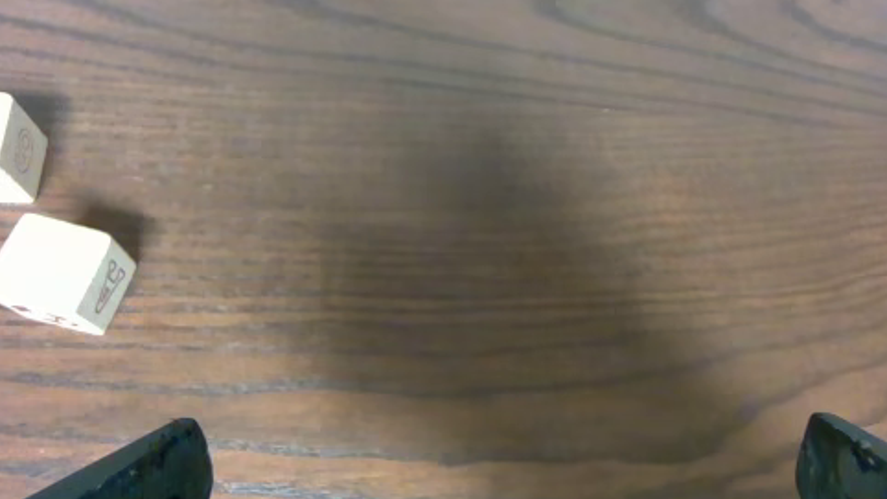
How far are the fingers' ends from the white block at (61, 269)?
18 cm
